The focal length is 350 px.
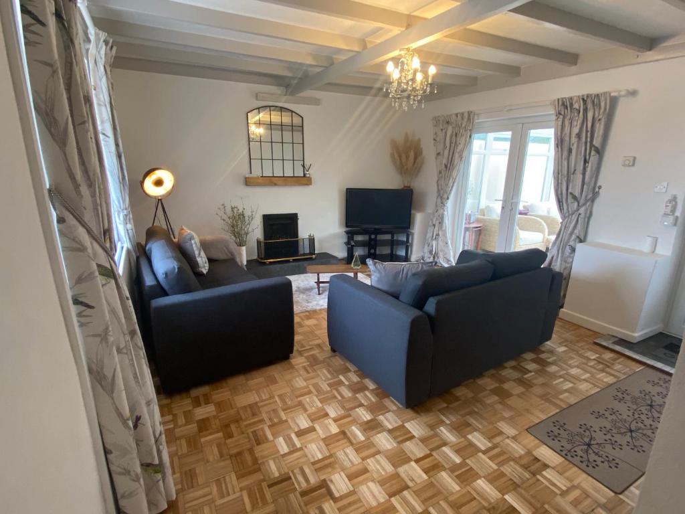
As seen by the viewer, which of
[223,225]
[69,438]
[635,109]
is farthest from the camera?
[223,225]

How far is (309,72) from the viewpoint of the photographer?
13.7ft

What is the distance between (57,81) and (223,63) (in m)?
3.26

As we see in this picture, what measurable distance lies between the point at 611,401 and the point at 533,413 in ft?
1.94

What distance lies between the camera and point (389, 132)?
18.5 feet

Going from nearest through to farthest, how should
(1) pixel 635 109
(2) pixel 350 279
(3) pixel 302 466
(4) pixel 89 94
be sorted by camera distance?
(4) pixel 89 94 < (3) pixel 302 466 < (2) pixel 350 279 < (1) pixel 635 109

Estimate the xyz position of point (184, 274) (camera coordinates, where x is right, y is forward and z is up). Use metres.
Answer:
(-1.03, 2.25, -0.12)

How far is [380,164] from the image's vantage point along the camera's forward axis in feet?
18.7

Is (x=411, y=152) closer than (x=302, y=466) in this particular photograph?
No

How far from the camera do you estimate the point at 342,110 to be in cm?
521

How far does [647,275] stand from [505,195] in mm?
1837

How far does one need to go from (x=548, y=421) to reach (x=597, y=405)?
43 cm

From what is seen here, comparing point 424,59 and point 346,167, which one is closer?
point 424,59

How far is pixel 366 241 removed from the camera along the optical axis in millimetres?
5660

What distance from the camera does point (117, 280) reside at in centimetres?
136

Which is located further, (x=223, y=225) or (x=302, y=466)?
(x=223, y=225)

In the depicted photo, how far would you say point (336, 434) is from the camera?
2.00m

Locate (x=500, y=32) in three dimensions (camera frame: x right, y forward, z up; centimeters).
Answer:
(135, 296, 192)

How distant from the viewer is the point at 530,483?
5.61ft

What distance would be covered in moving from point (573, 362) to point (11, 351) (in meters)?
3.32

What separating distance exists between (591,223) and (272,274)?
3.72 meters

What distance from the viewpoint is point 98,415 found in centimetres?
121

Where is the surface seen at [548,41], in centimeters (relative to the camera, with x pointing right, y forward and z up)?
(188, 317, 197)
